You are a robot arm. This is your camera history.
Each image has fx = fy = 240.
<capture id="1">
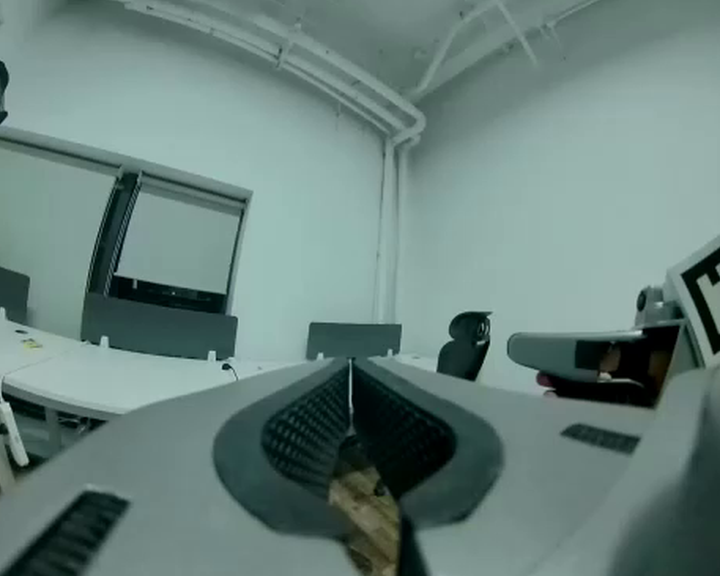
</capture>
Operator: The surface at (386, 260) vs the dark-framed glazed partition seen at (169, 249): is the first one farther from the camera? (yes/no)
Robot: yes
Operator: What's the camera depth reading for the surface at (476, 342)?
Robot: ~4.0 feet
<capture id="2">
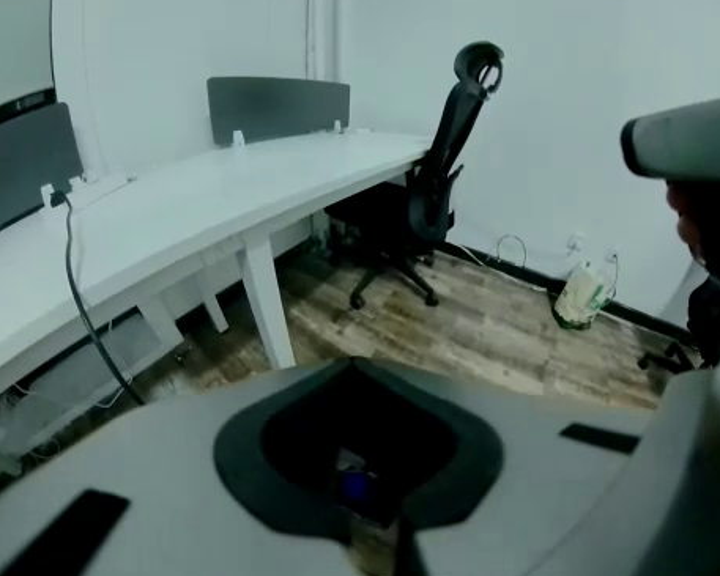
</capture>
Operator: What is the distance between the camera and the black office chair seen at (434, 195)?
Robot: ~3.0 feet
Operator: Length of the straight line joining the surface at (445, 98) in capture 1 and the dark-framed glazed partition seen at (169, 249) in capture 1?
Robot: ~8.9 feet
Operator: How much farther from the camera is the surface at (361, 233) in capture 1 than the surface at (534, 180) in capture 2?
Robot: 2.7 feet
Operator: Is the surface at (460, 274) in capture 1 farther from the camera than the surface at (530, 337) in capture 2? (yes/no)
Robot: yes
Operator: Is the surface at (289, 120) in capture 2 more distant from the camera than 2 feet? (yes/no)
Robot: yes
